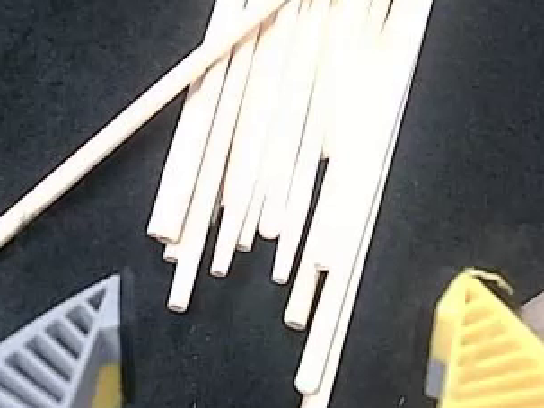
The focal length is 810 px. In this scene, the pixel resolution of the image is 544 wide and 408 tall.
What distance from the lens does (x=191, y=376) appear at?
0.625ft

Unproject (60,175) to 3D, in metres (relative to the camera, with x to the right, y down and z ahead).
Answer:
(-0.052, -0.007, 0.195)

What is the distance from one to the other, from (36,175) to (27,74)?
31mm

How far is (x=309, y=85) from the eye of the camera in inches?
8.87

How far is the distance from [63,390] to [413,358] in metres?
0.12

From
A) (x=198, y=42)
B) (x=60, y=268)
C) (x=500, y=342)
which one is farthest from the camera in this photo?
(x=198, y=42)

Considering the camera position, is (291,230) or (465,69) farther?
(465,69)

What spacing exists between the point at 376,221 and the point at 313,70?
0.04 metres

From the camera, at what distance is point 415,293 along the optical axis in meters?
0.21

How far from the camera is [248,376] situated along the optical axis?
0.19 meters

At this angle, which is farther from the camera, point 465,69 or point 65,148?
point 465,69

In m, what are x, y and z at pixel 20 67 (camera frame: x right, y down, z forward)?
(-0.068, -0.037, 0.214)

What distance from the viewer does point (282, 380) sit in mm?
196

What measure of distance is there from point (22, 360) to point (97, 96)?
4.80 inches

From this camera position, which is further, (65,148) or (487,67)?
(487,67)

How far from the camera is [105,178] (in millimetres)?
206

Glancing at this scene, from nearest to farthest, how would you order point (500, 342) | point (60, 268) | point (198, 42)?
point (500, 342) < point (60, 268) < point (198, 42)

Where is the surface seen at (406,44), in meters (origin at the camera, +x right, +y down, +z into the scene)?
(0.039, -0.047, 0.239)

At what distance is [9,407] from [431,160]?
16.2 cm

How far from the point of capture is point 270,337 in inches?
7.87

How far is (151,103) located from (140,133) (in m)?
0.01

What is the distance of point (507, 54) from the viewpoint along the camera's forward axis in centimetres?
26.0

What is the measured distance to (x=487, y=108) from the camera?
0.814ft
